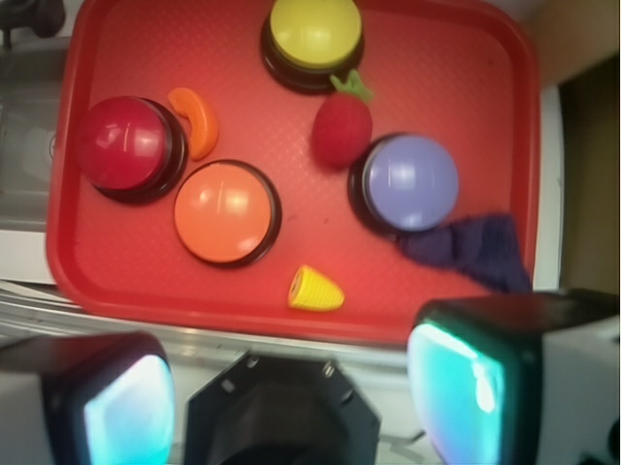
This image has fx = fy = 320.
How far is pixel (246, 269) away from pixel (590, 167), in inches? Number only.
12.5
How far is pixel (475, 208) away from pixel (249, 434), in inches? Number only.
9.8
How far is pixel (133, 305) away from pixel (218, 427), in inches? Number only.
4.6
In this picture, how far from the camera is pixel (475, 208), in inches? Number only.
10.8
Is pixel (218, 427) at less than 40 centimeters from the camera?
Yes
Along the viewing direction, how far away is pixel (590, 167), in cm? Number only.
26.0
